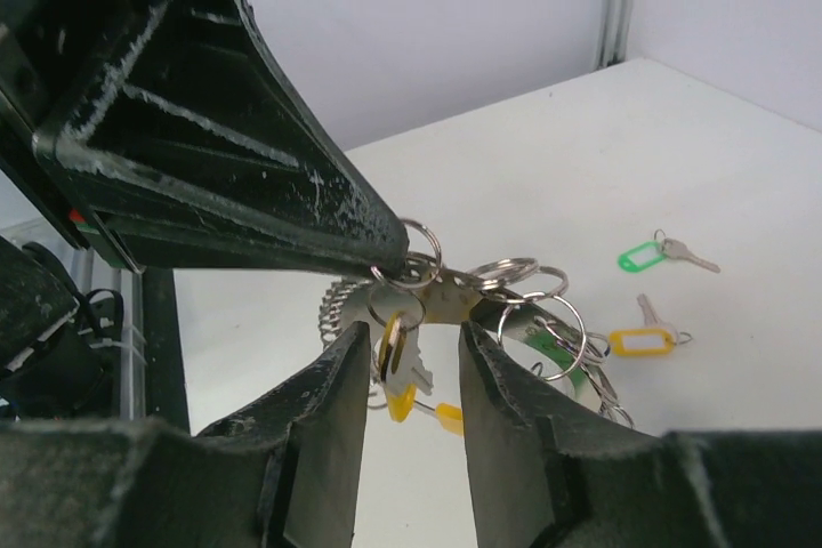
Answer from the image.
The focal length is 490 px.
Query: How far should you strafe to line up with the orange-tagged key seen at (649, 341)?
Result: right 17.7 centimetres
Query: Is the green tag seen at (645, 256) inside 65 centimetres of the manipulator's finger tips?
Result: yes
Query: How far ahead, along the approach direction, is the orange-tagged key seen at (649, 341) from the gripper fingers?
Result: 11.3 centimetres
